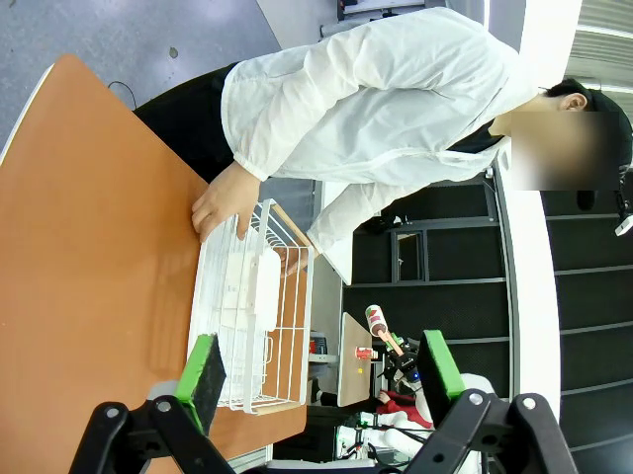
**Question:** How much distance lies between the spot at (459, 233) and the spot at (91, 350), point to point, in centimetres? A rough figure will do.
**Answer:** 423 centimetres.

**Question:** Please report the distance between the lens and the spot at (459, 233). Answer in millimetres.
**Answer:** 4107 millimetres.

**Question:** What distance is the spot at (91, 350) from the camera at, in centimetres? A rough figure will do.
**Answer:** 41 centimetres.

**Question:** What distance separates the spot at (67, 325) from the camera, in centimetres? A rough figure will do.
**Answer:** 37 centimetres.

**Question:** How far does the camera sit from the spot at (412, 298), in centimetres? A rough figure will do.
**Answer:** 404 centimetres.

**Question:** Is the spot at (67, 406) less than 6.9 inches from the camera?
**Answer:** No.

